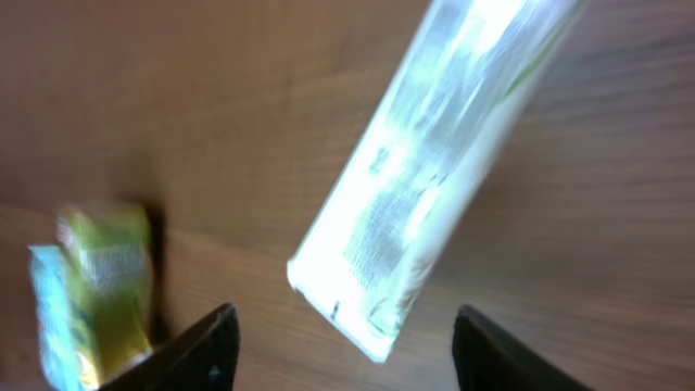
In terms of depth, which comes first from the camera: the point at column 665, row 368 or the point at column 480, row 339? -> the point at column 480, row 339
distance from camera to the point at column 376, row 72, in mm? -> approx. 178 mm
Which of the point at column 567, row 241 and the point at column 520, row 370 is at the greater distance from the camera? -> the point at column 567, row 241
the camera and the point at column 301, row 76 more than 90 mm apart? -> yep
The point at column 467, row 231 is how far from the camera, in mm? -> approx. 174 mm
